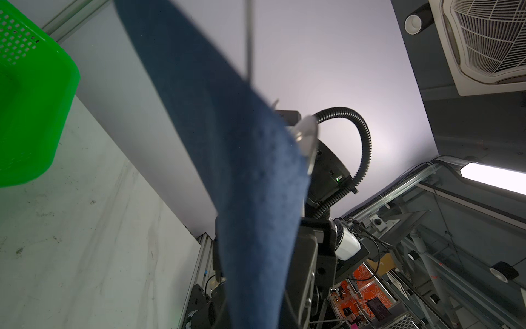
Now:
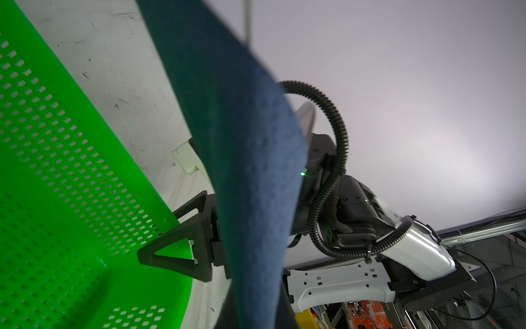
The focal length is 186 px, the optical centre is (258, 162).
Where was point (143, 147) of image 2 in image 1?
[46, 191]
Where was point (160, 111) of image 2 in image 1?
[68, 149]
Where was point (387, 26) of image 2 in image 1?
[284, 39]
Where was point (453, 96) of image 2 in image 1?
[347, 88]
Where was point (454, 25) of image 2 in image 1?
[333, 34]
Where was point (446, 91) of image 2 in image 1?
[341, 85]
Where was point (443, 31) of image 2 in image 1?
[326, 39]
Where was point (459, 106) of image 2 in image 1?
[353, 95]
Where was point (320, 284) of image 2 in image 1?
moved
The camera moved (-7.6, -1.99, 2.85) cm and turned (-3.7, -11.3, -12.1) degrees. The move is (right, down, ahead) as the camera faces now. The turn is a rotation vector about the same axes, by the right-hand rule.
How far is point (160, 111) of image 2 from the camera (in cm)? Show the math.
Match in image 1: (68, 149)
Lens distortion: small
With the camera's turn undone = (68, 149) rotated by (3.7, 11.3, 12.1) degrees = (136, 109)
Disparity in x = 136 - 160 = -24 px
Pixels from centre = 136 - 258 = -122 px
Depth = (focal length * move right - pixels from centre * move ahead) / disparity = (186 * (-7.6) - (-122) * 2.85) / (-24) = (-1413.6 - (-347.7)) / (-24) = -1065.9 / (-24) = 44.4 cm
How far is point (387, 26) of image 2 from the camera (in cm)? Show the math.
Match in image 1: (284, 39)
Lens distortion: small, but non-square pixels can throw off triangulation
Depth by eye ~ 49.4 cm
